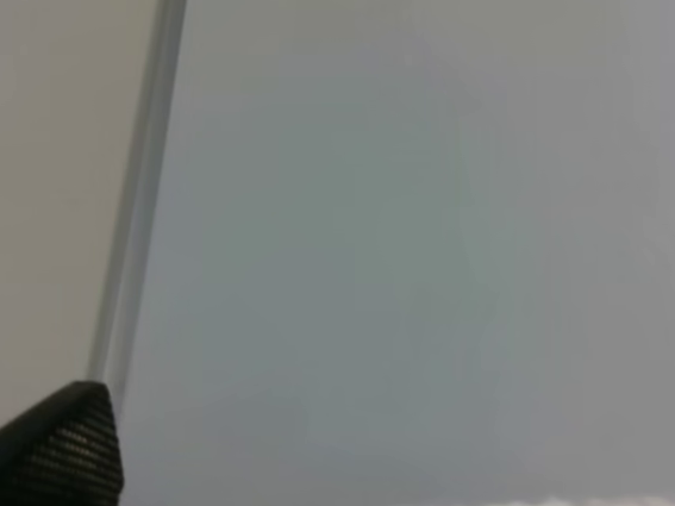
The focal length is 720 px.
Input: Depth estimate for the spot at <537, 472>, please. Tell me briefly.
Output: Its depth is about 40.0 centimetres.
Input: Give me the depth of the spot at <435, 438>. Tell me briefly.
Output: I'd estimate 41.5 centimetres.
Input: depth from camera for the spot at <423, 341>
Tell me briefly.
Output: 43.5 centimetres from the camera.
Input: Is the spot at <463, 175> less than 100 centimetres out from the lens?
Output: Yes
Input: Report the depth value at the spot at <516, 419>. Tell me briefly.
Output: Depth: 41.1 centimetres.
Input: Give me the range from the camera to the spot at <62, 57>. Tell me briefly.
Output: It's about 52.9 centimetres away.
Input: the depth at the spot at <194, 236>? Tell me briefly.
Output: Estimated at 48.5 centimetres.
